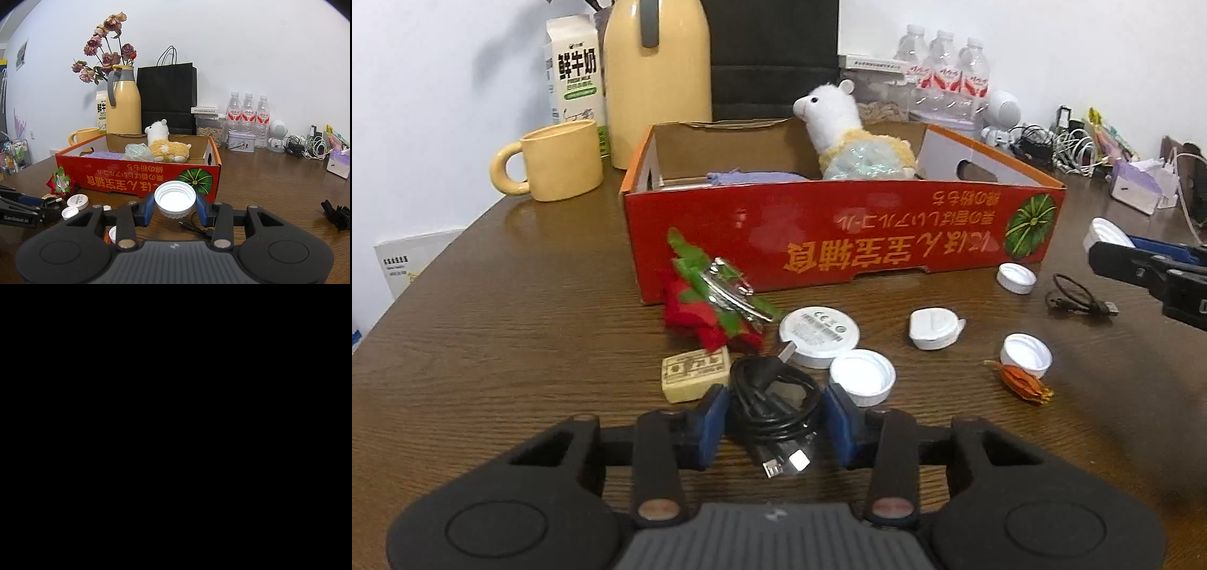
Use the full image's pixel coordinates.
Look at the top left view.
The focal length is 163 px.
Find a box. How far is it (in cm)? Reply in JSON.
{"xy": [136, 177], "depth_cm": 26.1}
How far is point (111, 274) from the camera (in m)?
0.038
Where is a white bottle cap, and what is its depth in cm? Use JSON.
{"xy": [175, 200], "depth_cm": 12.7}
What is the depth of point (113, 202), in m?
0.257
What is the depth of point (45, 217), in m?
0.171
